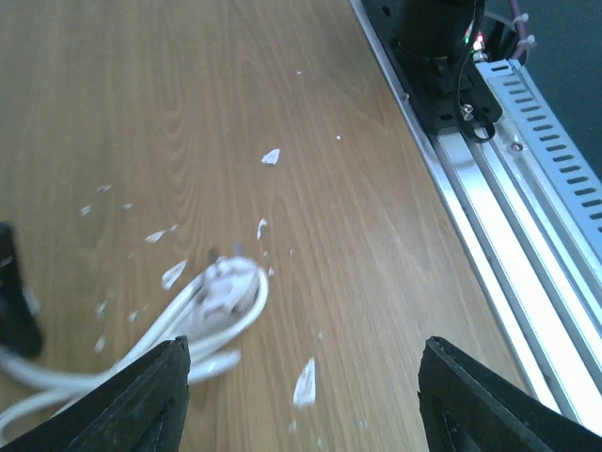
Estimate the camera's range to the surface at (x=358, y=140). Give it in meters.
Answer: About 0.313 m.
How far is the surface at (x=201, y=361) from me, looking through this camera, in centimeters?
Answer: About 23.3 cm.
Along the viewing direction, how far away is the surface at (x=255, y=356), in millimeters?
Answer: About 236 mm.
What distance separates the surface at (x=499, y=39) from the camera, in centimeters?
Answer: About 37.1 cm.
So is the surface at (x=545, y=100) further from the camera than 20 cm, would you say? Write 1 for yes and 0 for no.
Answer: 1
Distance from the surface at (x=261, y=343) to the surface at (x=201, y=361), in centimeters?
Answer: About 3.9 cm.
